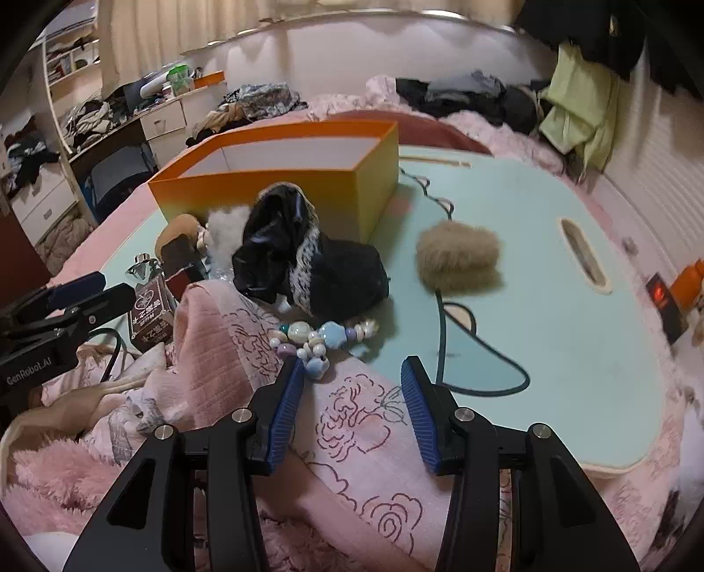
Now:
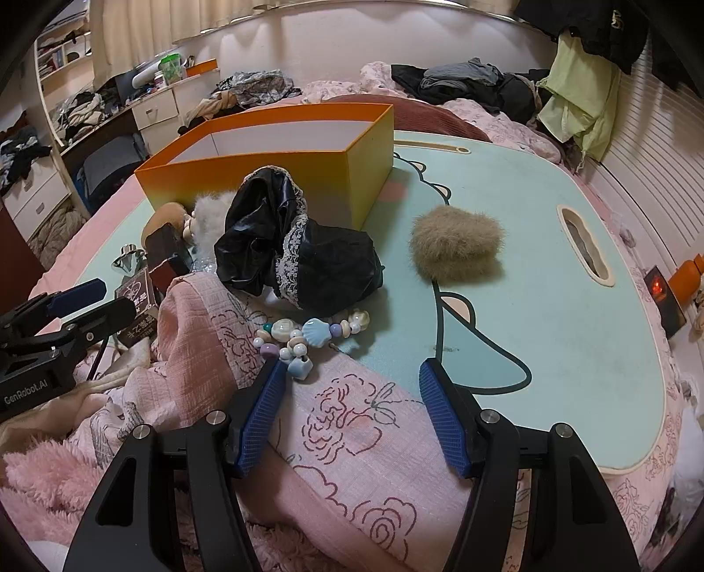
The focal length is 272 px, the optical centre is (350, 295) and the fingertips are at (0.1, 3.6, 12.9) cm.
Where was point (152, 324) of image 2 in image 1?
[166, 329]
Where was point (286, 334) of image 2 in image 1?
[303, 335]
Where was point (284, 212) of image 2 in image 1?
[298, 226]
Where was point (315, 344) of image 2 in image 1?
[332, 345]
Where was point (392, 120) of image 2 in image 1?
[397, 136]
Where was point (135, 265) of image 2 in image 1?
[149, 274]
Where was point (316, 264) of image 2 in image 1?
[327, 275]
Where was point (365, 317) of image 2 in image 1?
[376, 323]
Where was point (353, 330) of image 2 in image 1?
[366, 334]
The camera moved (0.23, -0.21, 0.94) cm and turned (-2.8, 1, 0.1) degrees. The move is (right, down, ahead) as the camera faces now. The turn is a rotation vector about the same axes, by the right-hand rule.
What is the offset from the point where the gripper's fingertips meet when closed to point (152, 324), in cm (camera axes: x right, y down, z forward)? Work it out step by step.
Match in image 1: (166, 329)
Lens distortion: too large to triangulate
Depth by eye ≈ 14.0 cm
Right of the camera ≈ -12.7 cm
Down from the camera ≈ 1.8 cm
Offset = (right, down, depth) − fingertips = (-12.7, 1.8, 14.0) − (0.1, 3.6, 12.9) = (-12.8, -1.8, 1.1) cm
Would the fingertips close on that exact spot? no
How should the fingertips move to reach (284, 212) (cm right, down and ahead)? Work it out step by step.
Match in image 1: (298, 226)
Lens distortion: small
Without the rotation = (298, 226) rotated by (2.8, -1, -0.1) degrees = (292, 211)
Disparity in x = 292 − 284 = 8 px, too small to triangulate
Depth by eye ≈ 12.0 cm
Right of the camera ≈ -3.0 cm
Down from the camera ≈ -3.9 cm
Offset = (right, down, depth) − fingertips = (-3.0, -3.9, 12.0) − (0.1, 3.6, 12.9) = (-3.1, -7.5, -0.9) cm
Would the fingertips close on that exact spot? no
